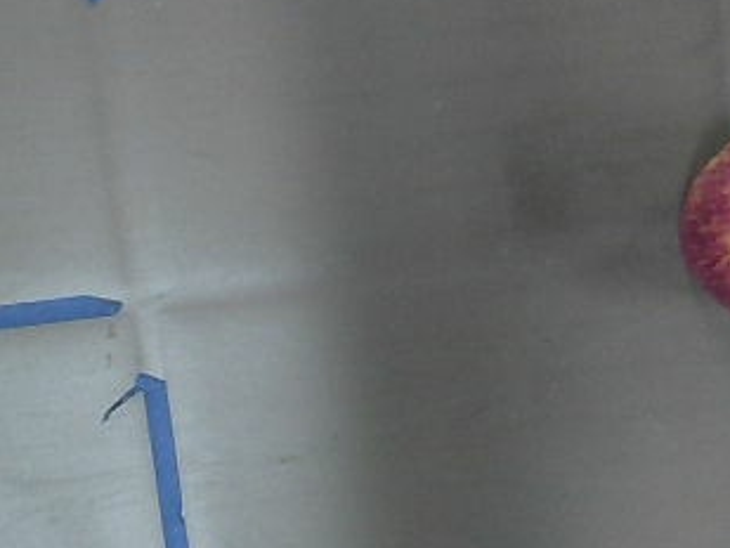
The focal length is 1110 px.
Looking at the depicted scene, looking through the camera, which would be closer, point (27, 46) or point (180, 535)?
point (27, 46)

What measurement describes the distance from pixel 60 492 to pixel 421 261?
0.179 m

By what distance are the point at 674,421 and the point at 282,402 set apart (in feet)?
0.523

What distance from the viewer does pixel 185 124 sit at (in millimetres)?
434

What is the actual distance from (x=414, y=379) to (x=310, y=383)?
1.67 inches

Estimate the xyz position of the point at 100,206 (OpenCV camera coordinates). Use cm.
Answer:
(-10.6, -2.7, 43.7)

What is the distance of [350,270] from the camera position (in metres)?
0.443

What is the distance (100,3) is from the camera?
1.399 ft

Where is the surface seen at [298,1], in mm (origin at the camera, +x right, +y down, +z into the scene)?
(-26, -104, 428)

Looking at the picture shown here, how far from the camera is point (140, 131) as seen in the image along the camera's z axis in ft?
1.422

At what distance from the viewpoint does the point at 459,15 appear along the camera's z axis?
43.1 centimetres

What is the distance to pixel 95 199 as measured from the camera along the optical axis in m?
0.436

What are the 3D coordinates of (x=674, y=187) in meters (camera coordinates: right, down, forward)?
(0.120, -0.033, 0.443)

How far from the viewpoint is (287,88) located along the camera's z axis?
43.3 centimetres

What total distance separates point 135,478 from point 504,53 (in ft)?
0.743

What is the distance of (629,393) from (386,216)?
0.122 meters

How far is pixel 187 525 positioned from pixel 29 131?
0.174 m

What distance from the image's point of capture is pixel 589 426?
1.491 feet

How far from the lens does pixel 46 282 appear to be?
1.445 feet
